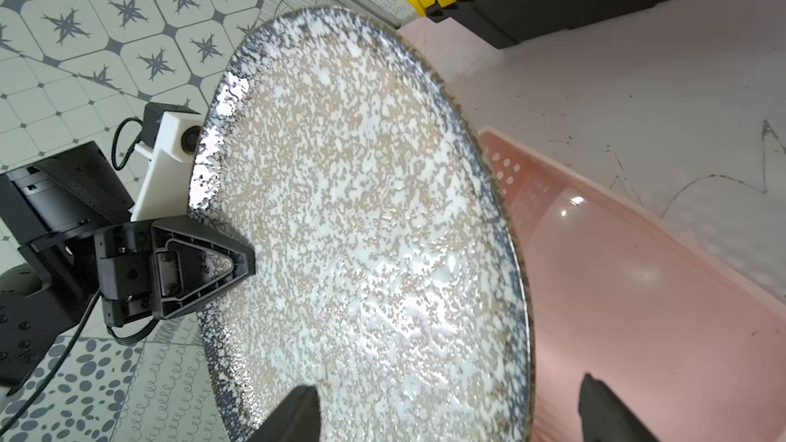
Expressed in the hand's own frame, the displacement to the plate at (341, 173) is 5.1 cm left, 1.2 cm up and 10.5 cm forward.
